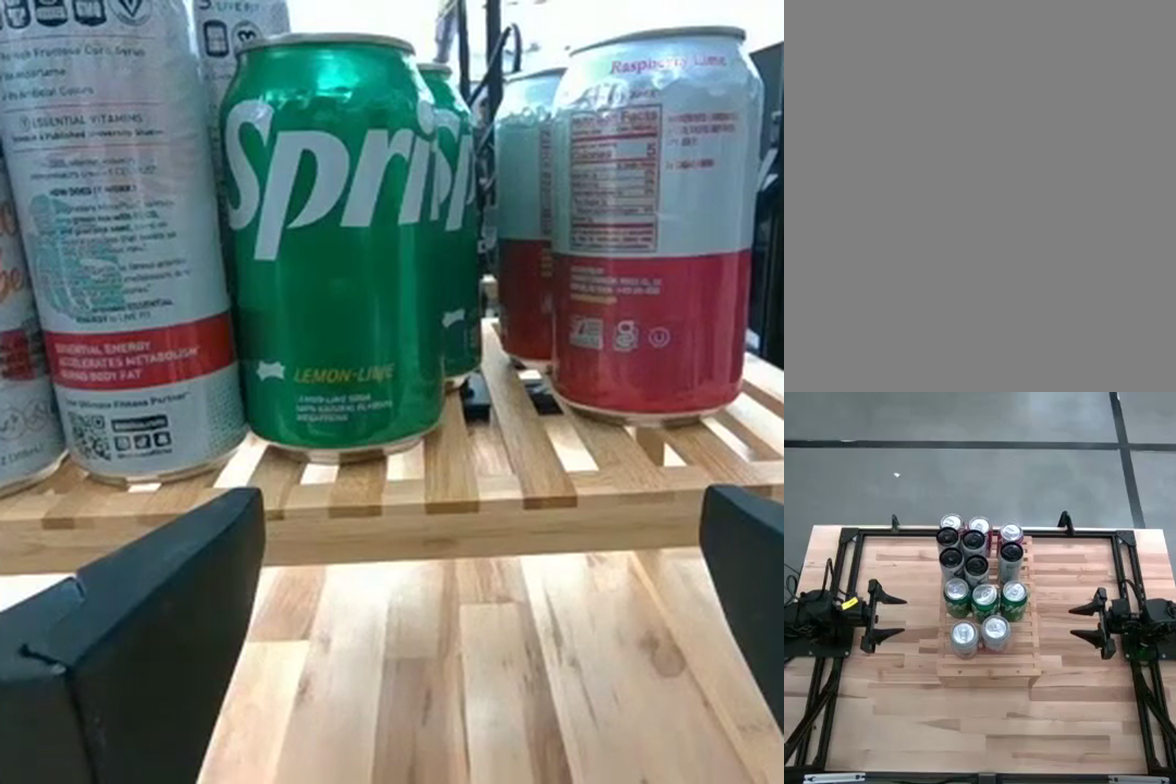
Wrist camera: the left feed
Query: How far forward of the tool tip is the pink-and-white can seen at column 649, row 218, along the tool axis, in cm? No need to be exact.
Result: about 12 centimetres
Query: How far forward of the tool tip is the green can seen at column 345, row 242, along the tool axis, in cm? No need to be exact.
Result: about 10 centimetres
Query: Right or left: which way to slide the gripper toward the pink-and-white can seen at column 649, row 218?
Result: right
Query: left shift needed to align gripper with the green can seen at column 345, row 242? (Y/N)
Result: Y
